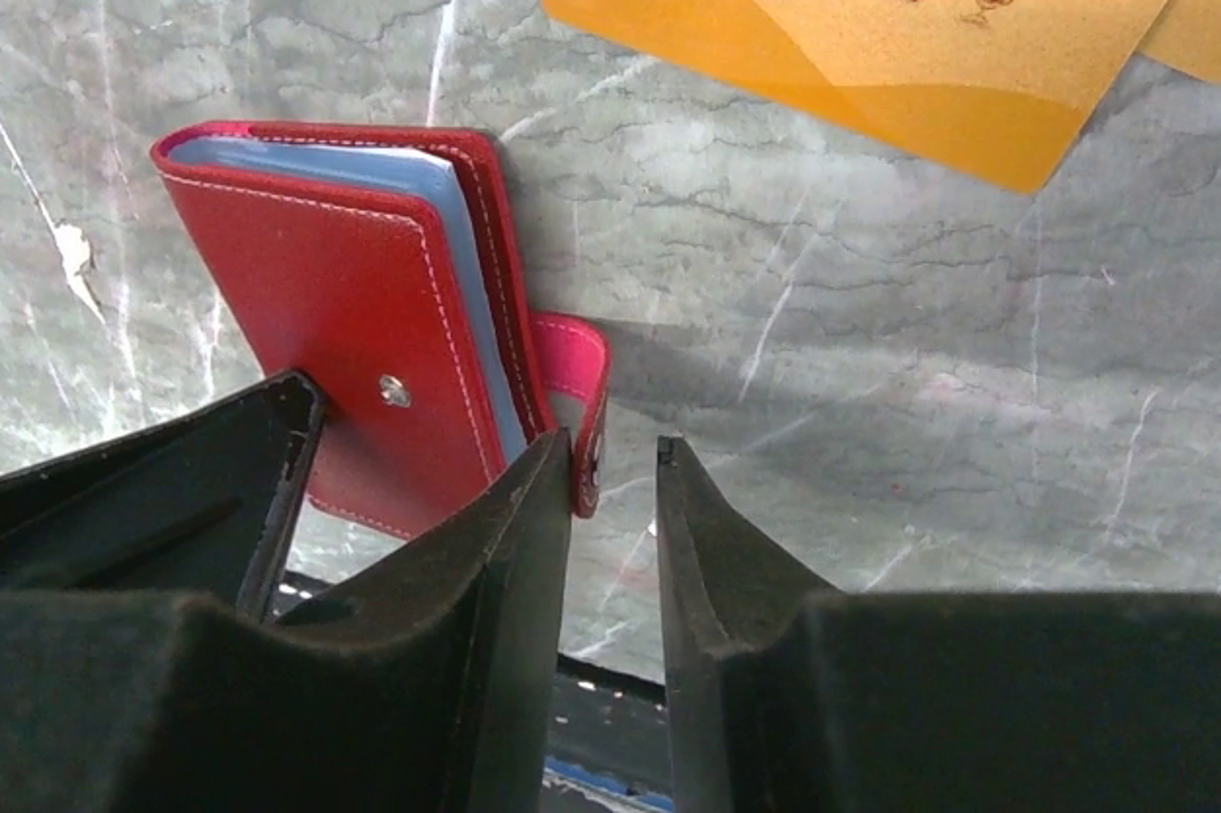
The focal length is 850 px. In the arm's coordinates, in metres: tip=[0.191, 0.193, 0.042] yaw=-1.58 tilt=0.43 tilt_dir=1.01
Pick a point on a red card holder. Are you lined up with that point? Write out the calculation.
Red card holder: at (324, 252)
Where the gripper would land: (675, 339)
Offset right in the image ≈ -0.064 m
Offset up in the image ≈ 0.019 m
Image right, in the arm's axes = (cos(yaw), sin(yaw)) = (cos(-1.58), sin(-1.58)) = (-0.009, -1.000)
Image up, in the arm's axes = (-sin(yaw), cos(yaw)) = (1.000, -0.009)
Move = offset right × image right + offset up × image up = -0.064 × (-0.009, -1.000) + 0.019 × (1.000, -0.009) = (0.020, 0.064) m
Goal = tip + move = (0.191, 0.193) + (0.020, 0.064) = (0.211, 0.257) m
Length of the move = √(0.020² + 0.064²) = 0.067 m
Lined up (within 0.02 m)? 0.067 ≥ 0.02, so no
